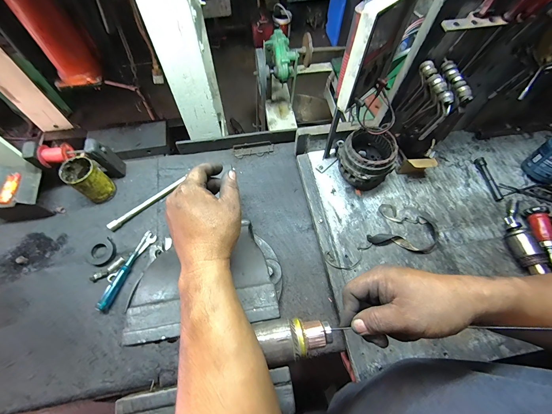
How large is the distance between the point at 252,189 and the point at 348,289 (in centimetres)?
49.3

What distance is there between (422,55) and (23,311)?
1.038 meters

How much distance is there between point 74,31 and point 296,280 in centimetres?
86.5

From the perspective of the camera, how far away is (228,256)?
309 millimetres

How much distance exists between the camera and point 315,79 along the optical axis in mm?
1839

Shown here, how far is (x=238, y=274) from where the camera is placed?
1.230ft

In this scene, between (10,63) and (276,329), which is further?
(10,63)

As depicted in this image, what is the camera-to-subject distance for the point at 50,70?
28.88 inches

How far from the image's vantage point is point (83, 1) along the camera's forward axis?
63.6 cm

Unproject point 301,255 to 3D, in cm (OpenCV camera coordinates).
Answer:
(6.5, 12.2, 65.4)

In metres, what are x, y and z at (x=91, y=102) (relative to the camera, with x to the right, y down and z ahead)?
(-1.313, -0.746, 1.849)

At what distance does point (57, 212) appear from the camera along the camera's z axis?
689 millimetres

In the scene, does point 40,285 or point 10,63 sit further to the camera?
point 10,63

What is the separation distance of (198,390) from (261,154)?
647 mm

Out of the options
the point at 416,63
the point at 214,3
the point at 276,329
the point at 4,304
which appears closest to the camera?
the point at 276,329

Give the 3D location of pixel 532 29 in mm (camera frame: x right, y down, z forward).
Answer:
(481, -334, 486)

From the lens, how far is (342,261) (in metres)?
0.616

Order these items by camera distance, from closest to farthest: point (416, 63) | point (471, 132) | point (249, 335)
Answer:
1. point (249, 335)
2. point (416, 63)
3. point (471, 132)

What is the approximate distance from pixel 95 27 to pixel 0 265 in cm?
65.5

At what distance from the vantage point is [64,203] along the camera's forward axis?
2.309 feet

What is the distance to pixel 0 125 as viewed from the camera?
5.913ft

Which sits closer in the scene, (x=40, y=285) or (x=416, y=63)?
(x=416, y=63)

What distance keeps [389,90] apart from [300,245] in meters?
0.450
